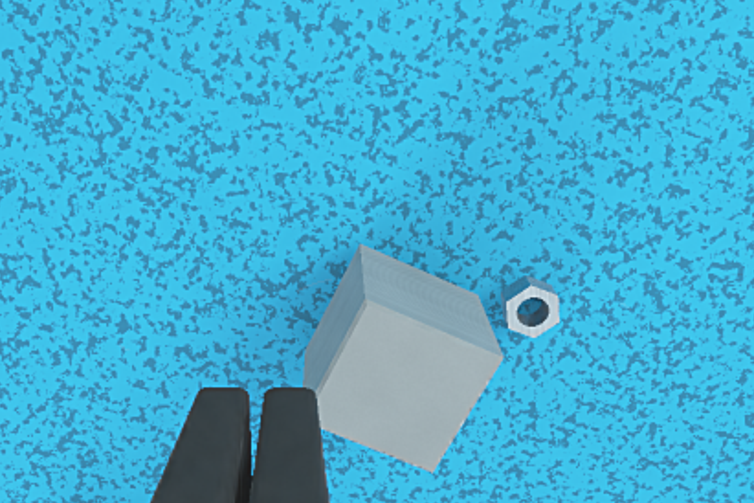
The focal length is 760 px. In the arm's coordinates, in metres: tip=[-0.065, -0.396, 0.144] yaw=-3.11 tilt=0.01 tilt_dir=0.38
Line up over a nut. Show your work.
Nut: pixel (536, 318)
Where the gripper would land: (296, 190)
Gap right in the image ≈ 0.077 m
Gap up in the image ≈ -0.041 m
Image right, in the arm's axes = (cos(yaw), sin(yaw)) = (cos(-3.11), sin(-3.11)) = (-1.000, -0.032)
Image up, in the arm's axes = (-sin(yaw), cos(yaw)) = (0.032, -1.000)
Move = gap right * image right + gap up * image up = 0.077 * (-1.000, -0.032) + (-0.041) * (0.032, -1.000) = (-0.078, 0.039) m
Target = tip + move = (-0.065, -0.396) + (-0.078, 0.039) = (-0.143, -0.357) m
Distance to move = sqrt((-0.078)^2 + 0.039^2) = 0.087 m
Lined up before the move (within 0.02 m)? 0.087 >= 0.02, so no
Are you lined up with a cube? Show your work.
Cube: pixel (399, 358)
Where the gripper would land: (296, 190)
Gap right in the image ≈ 0.029 m
Gap up in the image ≈ -0.034 m
Image right, in the arm's axes = (cos(yaw), sin(yaw)) = (cos(-3.11), sin(-3.11)) = (-1.000, -0.032)
Image up, in the arm's axes = (-sin(yaw), cos(yaw)) = (0.032, -1.000)
Move = gap right * image right + gap up * image up = 0.029 * (-1.000, -0.032) + (-0.034) * (0.032, -1.000) = (-0.030, 0.033) m
Target = tip + move = (-0.065, -0.396) + (-0.030, 0.033) = (-0.095, -0.363) m
Distance to move = sqrt((-0.030)^2 + 0.033^2) = 0.045 m
Lined up (within 0.02 m)? 0.045 >= 0.02, so no
